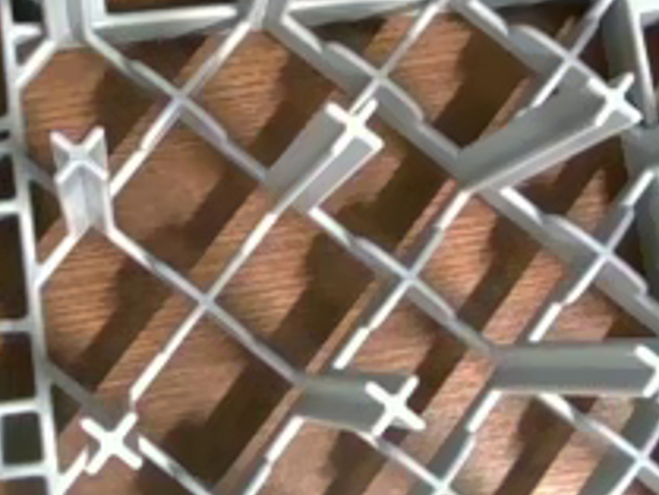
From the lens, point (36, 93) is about 27.7 centimeters away.
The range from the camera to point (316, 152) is 21.9 centimeters.
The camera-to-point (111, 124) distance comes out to 28.2 centimeters.
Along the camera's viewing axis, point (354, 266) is 29.1 centimeters out.
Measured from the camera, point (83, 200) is 21.6 centimeters away.
